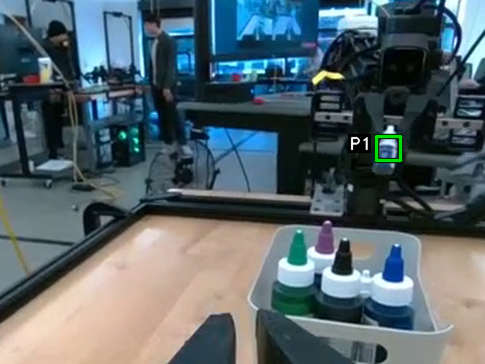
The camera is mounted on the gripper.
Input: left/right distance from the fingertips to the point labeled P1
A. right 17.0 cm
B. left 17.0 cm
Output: A.
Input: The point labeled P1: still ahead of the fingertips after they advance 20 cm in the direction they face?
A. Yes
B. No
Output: A.
